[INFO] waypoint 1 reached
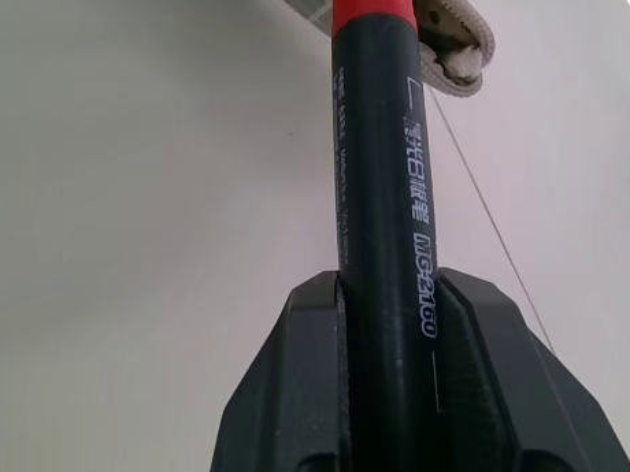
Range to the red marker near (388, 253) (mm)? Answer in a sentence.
Seen from the camera, the red marker near (388, 253) lies at a depth of 87 millimeters.
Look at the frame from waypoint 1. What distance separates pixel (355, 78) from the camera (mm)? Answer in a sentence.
The distance between the lens and pixel (355, 78) is 101 millimeters.
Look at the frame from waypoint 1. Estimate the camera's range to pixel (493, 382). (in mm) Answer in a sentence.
Pixel (493, 382) is at a depth of 62 millimeters.
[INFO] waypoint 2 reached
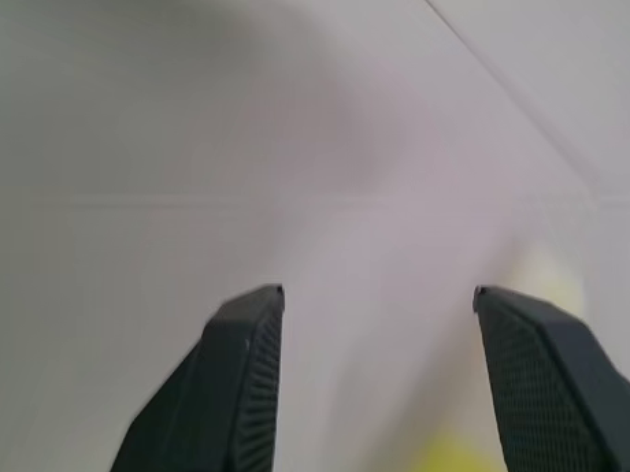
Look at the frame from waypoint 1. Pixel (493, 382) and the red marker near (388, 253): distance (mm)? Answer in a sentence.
The red marker near (388, 253) lies at a distance from pixel (493, 382) of about 30 millimeters.
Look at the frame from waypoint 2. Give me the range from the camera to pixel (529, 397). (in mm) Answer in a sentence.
From the look of it, pixel (529, 397) is 73 millimeters from the camera.
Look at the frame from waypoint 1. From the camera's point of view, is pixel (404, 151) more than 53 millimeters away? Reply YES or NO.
YES
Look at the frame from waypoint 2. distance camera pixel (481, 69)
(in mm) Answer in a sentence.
In camera coordinates, pixel (481, 69) has a depth of 255 millimeters.
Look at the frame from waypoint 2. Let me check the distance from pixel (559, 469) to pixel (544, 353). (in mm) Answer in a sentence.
Pixel (559, 469) and pixel (544, 353) sit about 14 millimeters from each other.
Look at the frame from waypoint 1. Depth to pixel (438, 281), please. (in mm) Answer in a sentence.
In camera coordinates, pixel (438, 281) has a depth of 88 millimeters.
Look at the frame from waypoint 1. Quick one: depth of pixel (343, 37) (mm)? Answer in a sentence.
From where the picture was taken, pixel (343, 37) is about 106 millimeters away.
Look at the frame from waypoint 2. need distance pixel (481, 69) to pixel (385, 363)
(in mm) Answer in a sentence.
In the real scene, pixel (481, 69) and pixel (385, 363) are separated by 160 millimeters, point to point.
